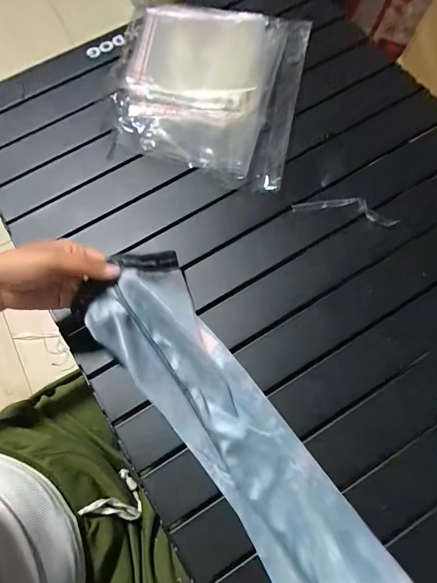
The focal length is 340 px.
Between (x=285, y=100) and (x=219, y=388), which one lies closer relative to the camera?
(x=219, y=388)

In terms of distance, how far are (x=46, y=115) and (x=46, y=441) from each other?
0.447 meters

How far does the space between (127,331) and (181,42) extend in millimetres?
452

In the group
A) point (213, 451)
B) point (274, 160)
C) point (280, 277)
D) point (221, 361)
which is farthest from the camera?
point (274, 160)

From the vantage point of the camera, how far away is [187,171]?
0.467 m

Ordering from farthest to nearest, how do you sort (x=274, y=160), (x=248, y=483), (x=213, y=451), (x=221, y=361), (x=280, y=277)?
(x=274, y=160) > (x=280, y=277) > (x=221, y=361) > (x=213, y=451) > (x=248, y=483)

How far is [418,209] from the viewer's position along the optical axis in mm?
447

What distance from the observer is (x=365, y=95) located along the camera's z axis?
0.528 meters

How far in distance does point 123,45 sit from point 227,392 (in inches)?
21.22

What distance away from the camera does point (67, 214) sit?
1.466ft

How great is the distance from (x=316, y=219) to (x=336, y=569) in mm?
371

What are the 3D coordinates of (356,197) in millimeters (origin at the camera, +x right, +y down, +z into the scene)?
(171, -112, 454)

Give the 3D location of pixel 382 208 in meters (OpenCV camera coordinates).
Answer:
(0.202, -0.097, 0.449)

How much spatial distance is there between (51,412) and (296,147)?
18.73 inches

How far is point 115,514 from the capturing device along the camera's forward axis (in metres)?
0.341

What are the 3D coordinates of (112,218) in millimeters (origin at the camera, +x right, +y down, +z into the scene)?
(-137, -89, 443)

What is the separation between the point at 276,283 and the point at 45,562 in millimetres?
361

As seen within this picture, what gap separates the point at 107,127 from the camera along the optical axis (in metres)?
0.485

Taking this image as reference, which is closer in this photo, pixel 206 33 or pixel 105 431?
pixel 105 431

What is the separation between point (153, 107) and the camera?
1.633 feet

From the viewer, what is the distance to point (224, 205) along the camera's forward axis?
453 mm

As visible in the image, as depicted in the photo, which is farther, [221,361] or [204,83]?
[204,83]

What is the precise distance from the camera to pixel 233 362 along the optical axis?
356 millimetres
